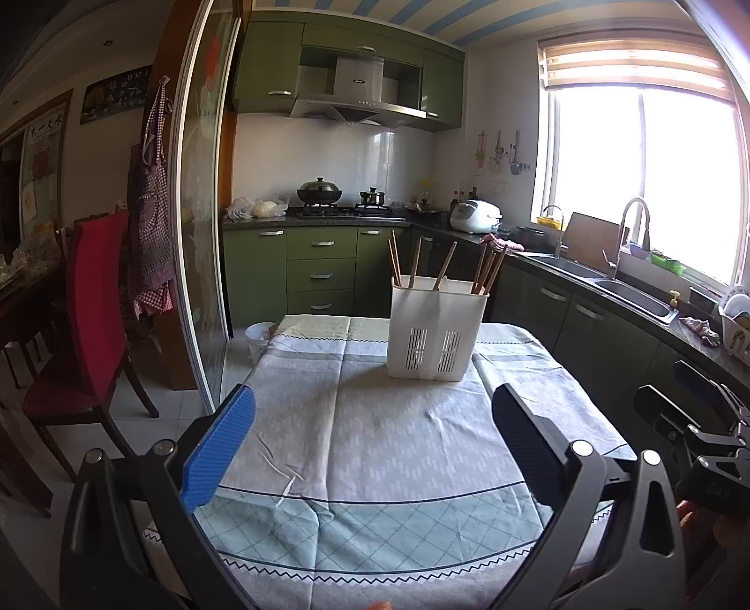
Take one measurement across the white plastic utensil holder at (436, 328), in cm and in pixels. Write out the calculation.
Actual size ≈ 13.7 cm
Edge pixels: (389, 325), (477, 331)
Size in the image = √((477 - 389)² + (331 - 325)²) = 88 px
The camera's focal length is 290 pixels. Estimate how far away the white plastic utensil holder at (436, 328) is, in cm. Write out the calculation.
Distance = focal length · actual size / size in the image = 290 · 13.7 / 88 = 45.1 cm
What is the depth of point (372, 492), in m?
0.267
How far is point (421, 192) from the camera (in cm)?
245.0
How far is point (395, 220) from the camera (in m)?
1.948
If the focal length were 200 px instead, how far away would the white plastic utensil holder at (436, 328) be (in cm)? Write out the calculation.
Distance = focal length · actual size / size in the image = 200 · 13.7 / 88 = 31.1 cm
